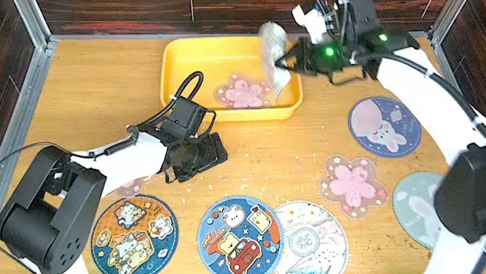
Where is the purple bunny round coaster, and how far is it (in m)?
(376, 130), 1.007 m
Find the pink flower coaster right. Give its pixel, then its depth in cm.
(354, 185), 92.8 cm
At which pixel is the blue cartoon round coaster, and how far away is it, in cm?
(240, 239), 85.2 cm
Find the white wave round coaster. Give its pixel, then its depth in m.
(316, 241), 0.852 m
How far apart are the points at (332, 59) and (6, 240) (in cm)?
56.0
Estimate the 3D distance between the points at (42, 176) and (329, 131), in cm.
71.7
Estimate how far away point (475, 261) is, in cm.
55.9
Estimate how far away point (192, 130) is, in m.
0.774
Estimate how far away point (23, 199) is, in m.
0.487
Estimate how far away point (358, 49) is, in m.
0.638
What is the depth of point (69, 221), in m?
0.468
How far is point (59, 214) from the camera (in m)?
0.473
